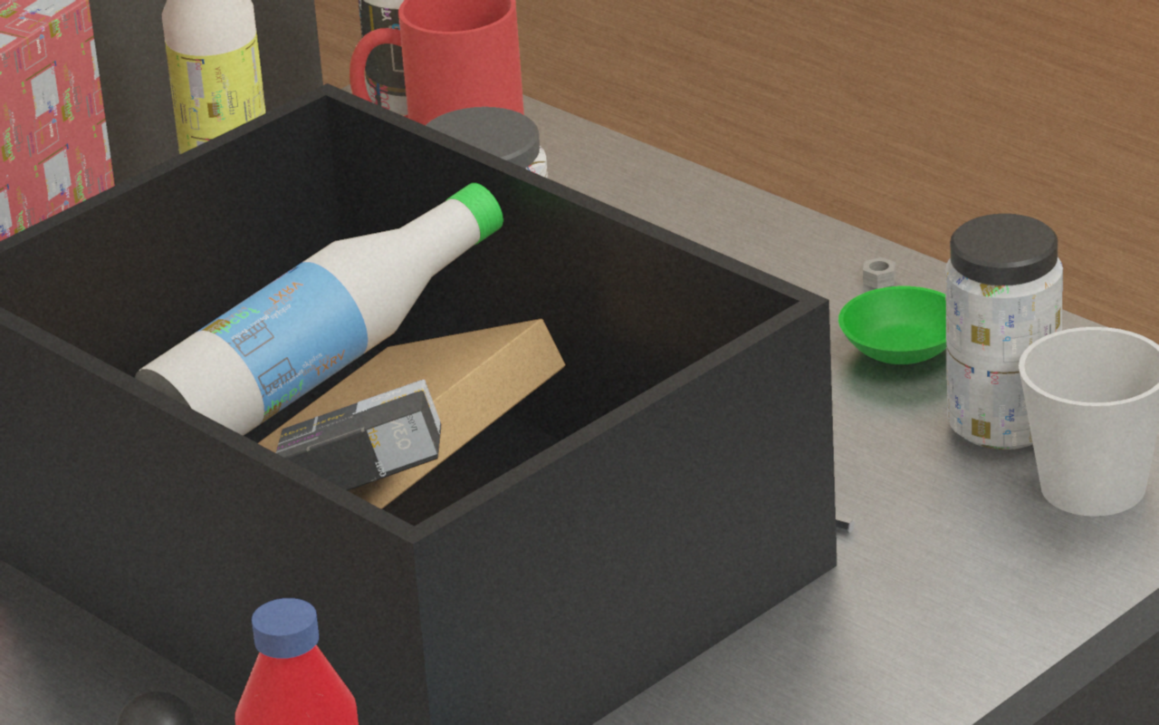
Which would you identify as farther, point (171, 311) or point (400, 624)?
point (171, 311)

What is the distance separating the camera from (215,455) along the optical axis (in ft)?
6.341

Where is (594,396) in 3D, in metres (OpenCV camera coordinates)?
(0.009, 0.019, 2.175)

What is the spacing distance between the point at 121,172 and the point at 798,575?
78.1cm

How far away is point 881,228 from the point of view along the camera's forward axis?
411.4 cm

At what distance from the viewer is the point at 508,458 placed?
2.204 metres

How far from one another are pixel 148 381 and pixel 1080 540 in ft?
1.705

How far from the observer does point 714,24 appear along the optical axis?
4.561 m

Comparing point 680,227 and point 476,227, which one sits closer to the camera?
point 476,227

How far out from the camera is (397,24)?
8.266ft

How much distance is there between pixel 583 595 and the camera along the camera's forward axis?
6.371 feet

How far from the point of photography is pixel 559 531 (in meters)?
1.910

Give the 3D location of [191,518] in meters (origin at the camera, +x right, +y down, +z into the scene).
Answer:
(-0.202, 0.081, 1.976)

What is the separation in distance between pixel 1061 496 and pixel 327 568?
1.491ft

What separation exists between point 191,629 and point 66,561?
0.108m

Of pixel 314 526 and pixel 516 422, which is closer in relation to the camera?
pixel 314 526

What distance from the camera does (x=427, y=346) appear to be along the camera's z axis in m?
2.196
